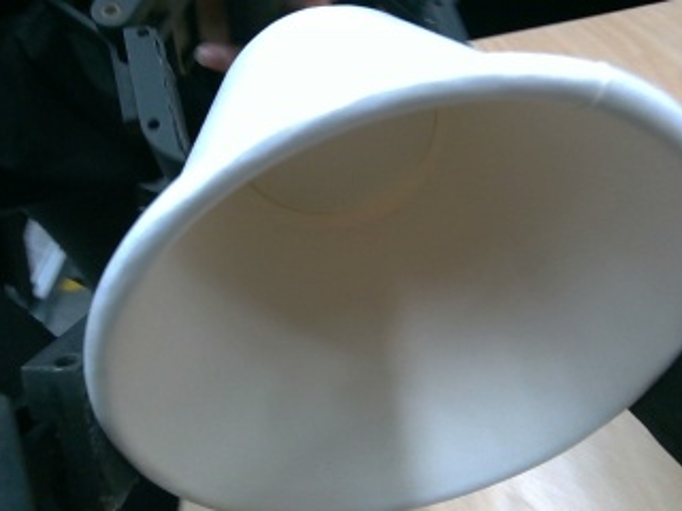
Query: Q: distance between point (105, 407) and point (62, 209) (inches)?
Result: 15.4 inches
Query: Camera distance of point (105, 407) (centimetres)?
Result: 5.5 centimetres
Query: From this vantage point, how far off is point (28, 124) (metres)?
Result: 0.305 metres
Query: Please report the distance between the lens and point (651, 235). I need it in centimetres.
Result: 6.1 centimetres
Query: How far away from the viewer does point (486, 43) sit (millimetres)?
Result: 451 millimetres
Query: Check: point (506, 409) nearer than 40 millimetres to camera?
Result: no
